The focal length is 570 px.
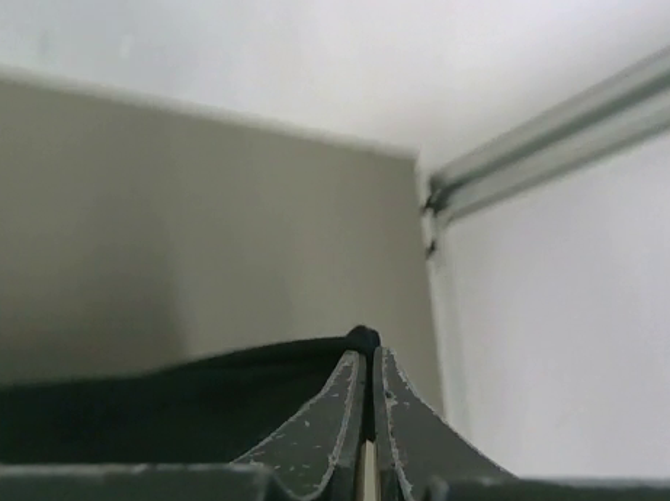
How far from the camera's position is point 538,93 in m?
0.30

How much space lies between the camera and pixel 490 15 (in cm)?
23.5

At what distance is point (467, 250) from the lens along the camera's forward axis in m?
0.41

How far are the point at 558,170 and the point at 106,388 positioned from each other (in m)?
0.27

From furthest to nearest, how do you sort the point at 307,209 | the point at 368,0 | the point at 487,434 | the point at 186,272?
the point at 487,434 > the point at 307,209 > the point at 186,272 > the point at 368,0

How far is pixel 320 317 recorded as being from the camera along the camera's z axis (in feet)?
0.98

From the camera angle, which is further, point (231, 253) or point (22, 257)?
point (231, 253)

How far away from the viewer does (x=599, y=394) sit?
0.31m

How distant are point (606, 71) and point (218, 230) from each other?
21.1cm

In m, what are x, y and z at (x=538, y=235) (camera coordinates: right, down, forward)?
(0.130, -0.009, 0.355)

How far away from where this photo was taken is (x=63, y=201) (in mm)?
247

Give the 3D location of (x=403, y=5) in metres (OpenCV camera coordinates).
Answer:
(0.027, -0.096, 0.226)

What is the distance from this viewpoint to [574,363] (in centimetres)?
32.7

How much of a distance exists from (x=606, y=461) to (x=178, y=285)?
251 mm

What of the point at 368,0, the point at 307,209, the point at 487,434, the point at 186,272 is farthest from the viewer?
the point at 487,434

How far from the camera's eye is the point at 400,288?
13.11 inches

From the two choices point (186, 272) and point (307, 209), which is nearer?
point (186, 272)

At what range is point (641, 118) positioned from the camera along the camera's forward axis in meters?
0.28

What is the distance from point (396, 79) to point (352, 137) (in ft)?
0.20

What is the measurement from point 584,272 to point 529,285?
0.134 feet

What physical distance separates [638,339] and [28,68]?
320 millimetres

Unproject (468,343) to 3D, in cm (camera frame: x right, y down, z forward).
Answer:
(9.6, 6.7, 40.0)

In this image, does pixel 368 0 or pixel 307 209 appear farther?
pixel 307 209
